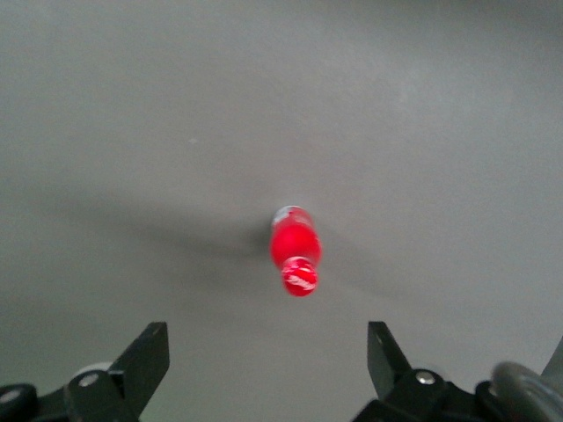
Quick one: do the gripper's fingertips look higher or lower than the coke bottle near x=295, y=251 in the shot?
lower

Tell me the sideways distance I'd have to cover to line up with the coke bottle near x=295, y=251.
right: 1.7 cm

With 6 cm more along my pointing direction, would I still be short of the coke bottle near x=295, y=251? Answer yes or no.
yes

